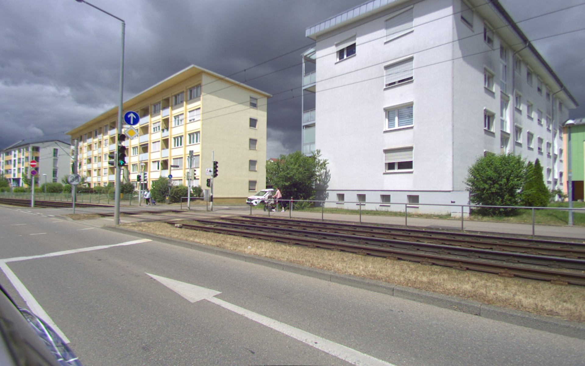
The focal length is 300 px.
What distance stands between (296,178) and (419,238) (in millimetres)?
12012

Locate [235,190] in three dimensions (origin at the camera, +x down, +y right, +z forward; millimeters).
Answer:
(947, -6324, 36841)

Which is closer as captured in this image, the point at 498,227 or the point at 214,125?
the point at 498,227

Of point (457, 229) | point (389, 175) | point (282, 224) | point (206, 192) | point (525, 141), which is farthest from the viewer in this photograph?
point (206, 192)

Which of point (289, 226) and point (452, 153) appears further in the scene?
point (452, 153)

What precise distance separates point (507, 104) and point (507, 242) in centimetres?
1828

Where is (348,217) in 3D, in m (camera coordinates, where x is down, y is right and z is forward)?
(1.87, 3.20, 16.22)

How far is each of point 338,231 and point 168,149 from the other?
1388 inches

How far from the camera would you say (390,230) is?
11669mm

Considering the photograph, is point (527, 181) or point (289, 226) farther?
point (527, 181)

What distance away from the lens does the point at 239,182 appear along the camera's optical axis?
37.3 metres

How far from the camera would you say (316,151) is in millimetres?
21916

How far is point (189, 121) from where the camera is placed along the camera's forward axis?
119 ft

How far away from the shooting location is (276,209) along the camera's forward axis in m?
20.1

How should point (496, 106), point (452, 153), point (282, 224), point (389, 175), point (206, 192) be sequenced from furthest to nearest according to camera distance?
point (206, 192) → point (496, 106) → point (389, 175) → point (452, 153) → point (282, 224)

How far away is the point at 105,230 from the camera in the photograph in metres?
11.0

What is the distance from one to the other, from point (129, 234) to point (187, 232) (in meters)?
2.03

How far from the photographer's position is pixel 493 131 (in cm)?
2031

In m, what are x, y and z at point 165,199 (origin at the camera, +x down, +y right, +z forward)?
(1.65, -12.05, 29.97)

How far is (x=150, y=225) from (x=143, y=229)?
134cm

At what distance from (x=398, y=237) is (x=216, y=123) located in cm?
2892

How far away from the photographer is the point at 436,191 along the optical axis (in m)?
16.7

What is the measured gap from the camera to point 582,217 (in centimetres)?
1282
